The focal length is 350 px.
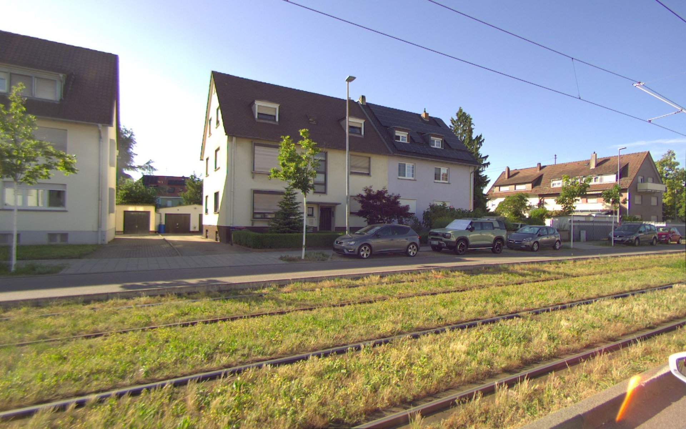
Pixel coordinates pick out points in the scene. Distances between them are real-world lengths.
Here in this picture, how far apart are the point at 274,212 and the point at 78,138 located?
1090 cm

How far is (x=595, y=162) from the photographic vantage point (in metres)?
55.6

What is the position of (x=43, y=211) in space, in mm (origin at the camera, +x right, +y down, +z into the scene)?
(-14759, -254, 17192)

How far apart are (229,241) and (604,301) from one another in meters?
18.0

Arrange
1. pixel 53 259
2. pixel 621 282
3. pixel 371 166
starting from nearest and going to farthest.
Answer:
pixel 621 282, pixel 53 259, pixel 371 166

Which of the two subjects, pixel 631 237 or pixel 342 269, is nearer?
pixel 342 269

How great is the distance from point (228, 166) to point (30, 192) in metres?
11.0

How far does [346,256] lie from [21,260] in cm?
1112

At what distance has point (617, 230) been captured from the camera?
90.4 feet

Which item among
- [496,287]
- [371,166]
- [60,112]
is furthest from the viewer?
[371,166]

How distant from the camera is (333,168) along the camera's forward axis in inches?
995

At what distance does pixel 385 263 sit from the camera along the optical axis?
12.3 m

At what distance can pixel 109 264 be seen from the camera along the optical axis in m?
11.1

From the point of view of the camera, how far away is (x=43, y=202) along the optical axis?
56.8ft

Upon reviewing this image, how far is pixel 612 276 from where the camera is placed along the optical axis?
968 cm

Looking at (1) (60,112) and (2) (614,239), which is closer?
(1) (60,112)

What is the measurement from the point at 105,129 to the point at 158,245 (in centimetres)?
686

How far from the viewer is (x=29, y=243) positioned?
15.3m

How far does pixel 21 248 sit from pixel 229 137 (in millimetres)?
11265

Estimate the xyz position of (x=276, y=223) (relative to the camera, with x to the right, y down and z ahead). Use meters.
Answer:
(-3.85, 0.34, 19.60)

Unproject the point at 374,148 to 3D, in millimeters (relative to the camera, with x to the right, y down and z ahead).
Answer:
(2153, -4938, 26314)

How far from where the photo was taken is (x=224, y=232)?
21.5 meters

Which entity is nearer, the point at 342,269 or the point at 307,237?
the point at 342,269
